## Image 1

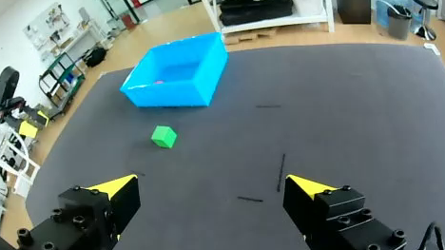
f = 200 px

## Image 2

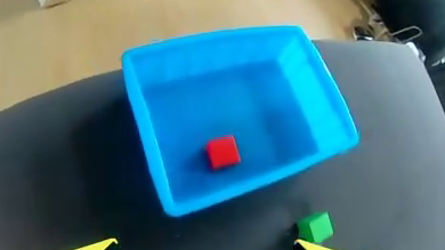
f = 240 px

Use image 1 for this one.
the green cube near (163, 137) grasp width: 48 millimeters
